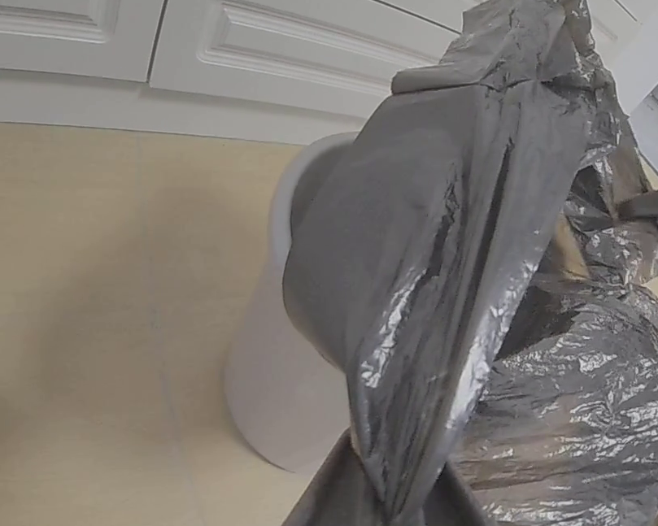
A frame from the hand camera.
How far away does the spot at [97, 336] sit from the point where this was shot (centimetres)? That's 37.9 cm.
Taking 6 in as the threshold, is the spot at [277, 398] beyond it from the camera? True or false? True.
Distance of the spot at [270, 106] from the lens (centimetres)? Close to 56.9 cm.
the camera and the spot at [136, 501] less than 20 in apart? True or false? True.
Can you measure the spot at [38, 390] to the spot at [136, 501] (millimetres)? Close to 124 mm.
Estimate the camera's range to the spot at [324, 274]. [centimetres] Roughly 9.1 cm.
